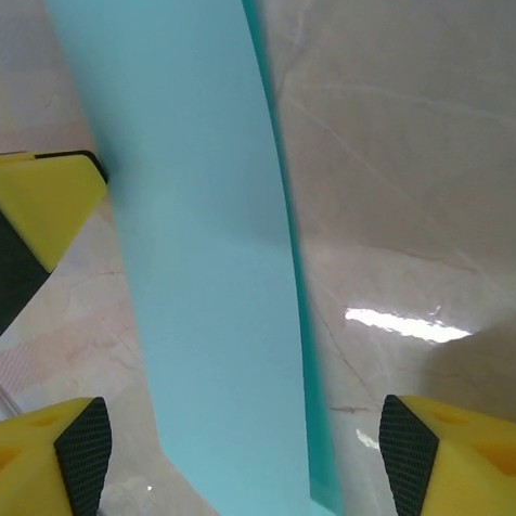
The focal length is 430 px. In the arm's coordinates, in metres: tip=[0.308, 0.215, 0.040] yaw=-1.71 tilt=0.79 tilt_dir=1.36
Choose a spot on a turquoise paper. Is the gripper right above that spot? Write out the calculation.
Turquoise paper: at (164, 66)
Going straight down, the gripper lands at: (326, 355)
Gap right in the image ≈ -0.060 m
Gap up in the image ≈ 0.071 m
Image right, in the arm's axes = (cos(yaw), sin(yaw)) = (cos(-1.71), sin(-1.71)) = (-0.139, -0.990)
Image up, in the arm's axes = (-sin(yaw), cos(yaw)) = (0.990, -0.139)
Move = gap right × image right + gap up × image up = -0.060 × (-0.139, -0.990) + 0.071 × (0.990, -0.139) = (0.079, 0.050) m
Goal = tip + move = (0.308, 0.215) + (0.079, 0.050) = (0.387, 0.265) m
Distance to move = √(0.079² + 0.050²) = 0.093 m
Lined up (within 0.02 m)? 0.093 ≥ 0.02, so no
